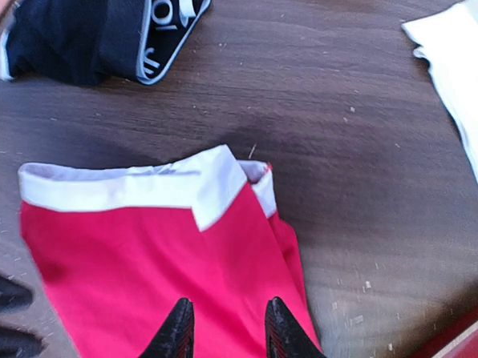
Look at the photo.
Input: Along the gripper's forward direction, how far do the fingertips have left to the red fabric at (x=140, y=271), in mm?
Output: 53 millimeters
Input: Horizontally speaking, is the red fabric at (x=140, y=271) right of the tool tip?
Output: no
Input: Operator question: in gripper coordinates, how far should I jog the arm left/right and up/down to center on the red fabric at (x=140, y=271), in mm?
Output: left: 54 millimeters / down: 36 millimeters
